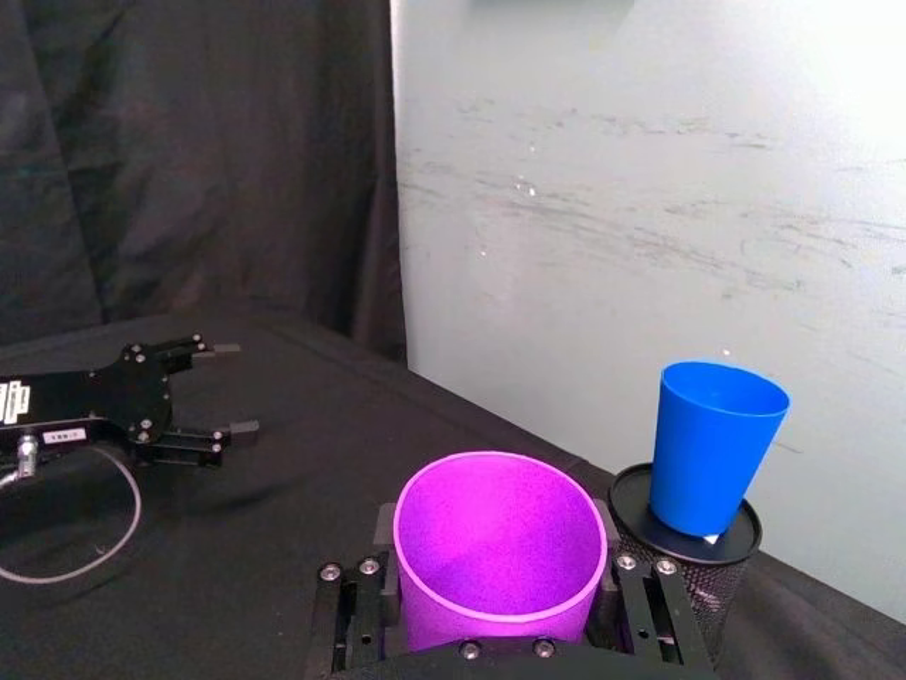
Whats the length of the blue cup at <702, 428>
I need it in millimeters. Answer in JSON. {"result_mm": 96}
